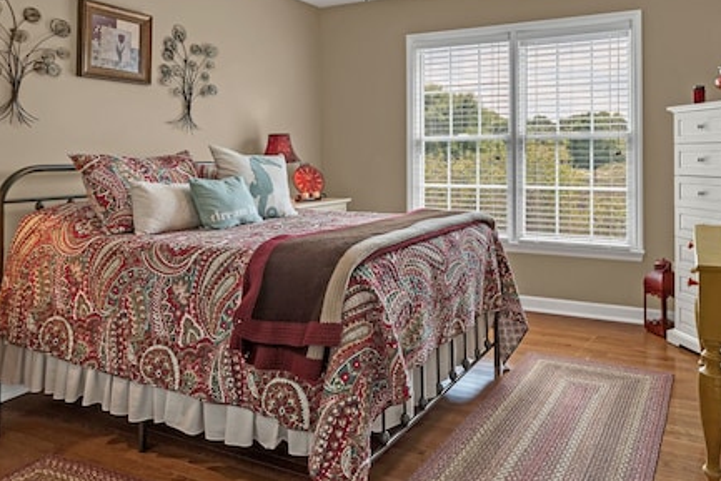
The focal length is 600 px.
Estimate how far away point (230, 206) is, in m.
3.109
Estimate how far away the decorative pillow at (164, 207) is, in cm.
290.6
